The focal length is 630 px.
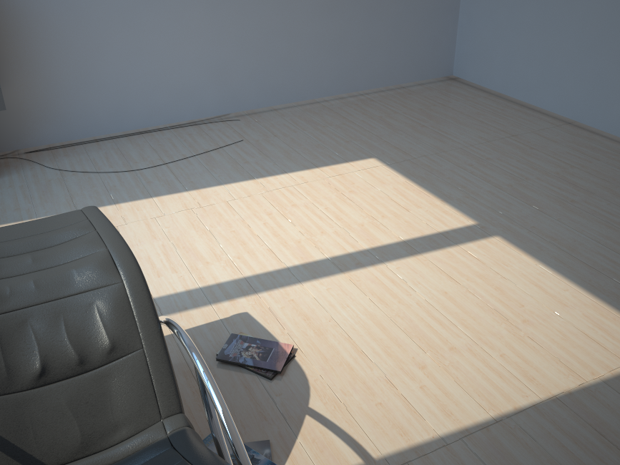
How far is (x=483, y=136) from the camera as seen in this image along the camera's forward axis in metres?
5.33

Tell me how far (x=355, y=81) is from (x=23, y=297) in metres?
4.66

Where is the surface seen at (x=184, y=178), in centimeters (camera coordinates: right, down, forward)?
(-93, -40, 464)

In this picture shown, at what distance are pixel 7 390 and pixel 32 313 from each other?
0.88 ft

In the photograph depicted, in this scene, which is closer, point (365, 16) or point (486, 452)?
point (486, 452)

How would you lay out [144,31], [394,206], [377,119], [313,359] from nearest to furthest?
[313,359], [394,206], [144,31], [377,119]

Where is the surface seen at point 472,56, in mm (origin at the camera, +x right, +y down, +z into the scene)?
(1651, -1794, 6470)

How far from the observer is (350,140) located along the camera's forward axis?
5.27 meters

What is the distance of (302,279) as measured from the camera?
3470 millimetres

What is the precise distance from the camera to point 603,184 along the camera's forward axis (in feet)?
14.8

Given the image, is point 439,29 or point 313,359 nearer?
point 313,359

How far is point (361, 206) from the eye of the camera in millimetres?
4229

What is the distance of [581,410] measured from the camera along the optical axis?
262 centimetres

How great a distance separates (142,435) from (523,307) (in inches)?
79.9

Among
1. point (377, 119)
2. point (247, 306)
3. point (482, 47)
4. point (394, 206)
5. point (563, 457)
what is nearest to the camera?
point (563, 457)

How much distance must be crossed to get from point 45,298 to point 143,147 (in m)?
3.18

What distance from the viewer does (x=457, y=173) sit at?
4.68m

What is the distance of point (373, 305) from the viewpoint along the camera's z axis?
3.26 meters

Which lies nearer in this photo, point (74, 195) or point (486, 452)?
point (486, 452)

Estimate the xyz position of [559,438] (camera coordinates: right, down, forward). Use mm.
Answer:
(969, 799, 2492)

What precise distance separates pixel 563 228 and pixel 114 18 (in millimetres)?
3674

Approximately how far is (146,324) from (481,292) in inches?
73.6

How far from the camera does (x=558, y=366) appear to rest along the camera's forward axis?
2.85 meters
